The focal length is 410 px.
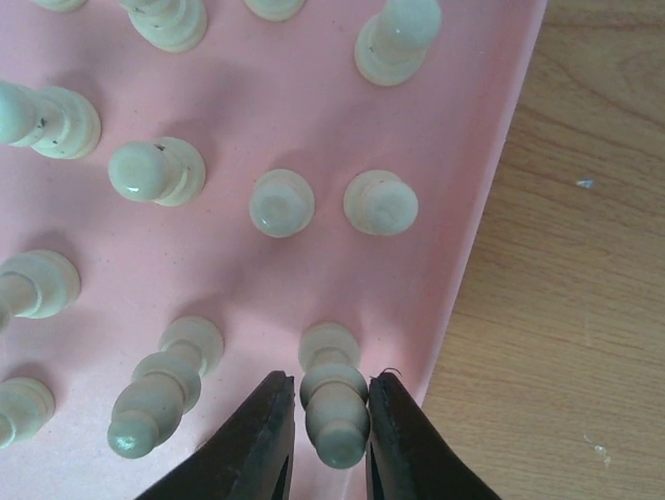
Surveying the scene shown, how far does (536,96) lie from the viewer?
10.6 centimetres

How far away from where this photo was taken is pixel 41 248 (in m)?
0.104

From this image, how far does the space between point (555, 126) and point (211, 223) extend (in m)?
0.093

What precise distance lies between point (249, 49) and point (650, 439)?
16.3cm

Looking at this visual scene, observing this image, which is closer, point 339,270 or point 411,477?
point 411,477

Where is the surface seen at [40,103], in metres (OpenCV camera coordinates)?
(-0.058, -0.029, 0.080)

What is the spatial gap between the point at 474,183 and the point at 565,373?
68 mm

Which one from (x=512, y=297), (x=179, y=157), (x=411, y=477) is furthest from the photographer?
(x=512, y=297)

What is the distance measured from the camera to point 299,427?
0.118m

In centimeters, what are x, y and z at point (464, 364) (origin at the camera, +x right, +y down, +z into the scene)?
(3.8, 3.3, 12.0)

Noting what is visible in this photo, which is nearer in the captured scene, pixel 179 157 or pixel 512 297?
pixel 179 157

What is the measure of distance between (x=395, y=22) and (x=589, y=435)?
13.1 cm

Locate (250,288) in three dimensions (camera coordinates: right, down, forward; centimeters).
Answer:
(-2.2, 1.0, 10.9)

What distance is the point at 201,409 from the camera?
115 millimetres

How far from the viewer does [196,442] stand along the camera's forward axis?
11.7cm

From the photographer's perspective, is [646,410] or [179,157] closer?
[179,157]

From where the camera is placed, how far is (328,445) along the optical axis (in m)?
0.073

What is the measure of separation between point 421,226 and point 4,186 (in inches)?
4.14

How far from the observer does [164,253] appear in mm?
106

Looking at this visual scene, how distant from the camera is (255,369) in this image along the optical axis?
0.114 m

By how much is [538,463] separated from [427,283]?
0.237 feet

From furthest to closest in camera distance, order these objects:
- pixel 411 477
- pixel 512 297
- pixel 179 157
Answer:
pixel 512 297
pixel 179 157
pixel 411 477

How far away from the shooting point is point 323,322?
0.368ft
